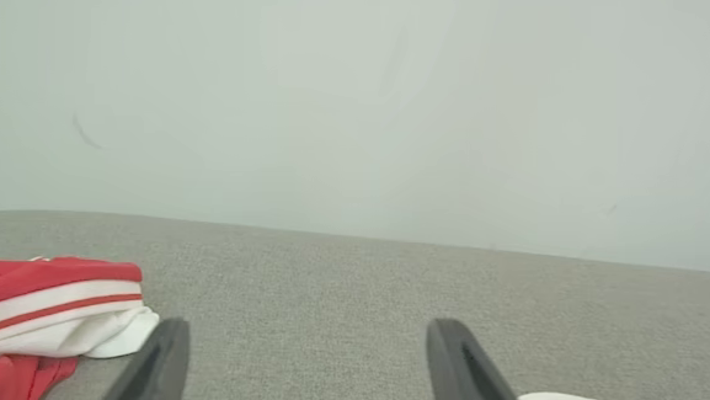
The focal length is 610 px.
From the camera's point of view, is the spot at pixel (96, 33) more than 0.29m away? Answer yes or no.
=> yes
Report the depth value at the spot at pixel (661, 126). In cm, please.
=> 63.5cm
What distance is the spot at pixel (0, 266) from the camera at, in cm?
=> 26.0cm
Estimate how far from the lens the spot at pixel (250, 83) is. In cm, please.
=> 59.0cm
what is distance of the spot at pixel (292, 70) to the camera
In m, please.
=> 0.589m
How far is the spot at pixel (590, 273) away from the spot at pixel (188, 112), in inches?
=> 15.3in
